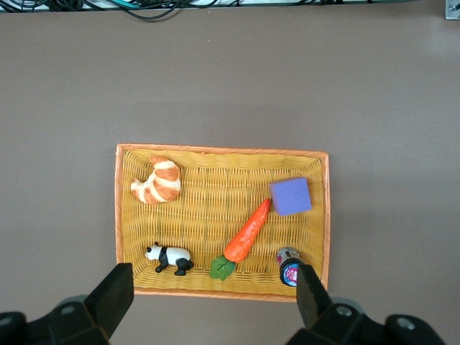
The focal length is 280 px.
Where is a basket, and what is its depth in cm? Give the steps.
Pixel: (226, 181)
Edges: (116, 218), (329, 227)
Size in pixels = sqrt((329 - 116)^2 + (227 - 218)^2) = 213 px
Actual size ≈ 39.6 cm
Distance from the camera = focal length * actual size / size in pixels = 280 * 39.6 / 213 = 52.1 cm
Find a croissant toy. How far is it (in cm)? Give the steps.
Pixel: (160, 188)
Edges: (143, 202), (173, 163)
Size in pixels = sqrt((173 - 143)^2 + (202 - 163)^2) = 49 px
Actual size ≈ 9.6 cm
Distance from the camera = focal length * actual size / size in pixels = 280 * 9.6 / 49 = 54.9 cm
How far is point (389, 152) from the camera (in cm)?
57.1
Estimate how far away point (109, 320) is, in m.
0.122
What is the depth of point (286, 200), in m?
0.509
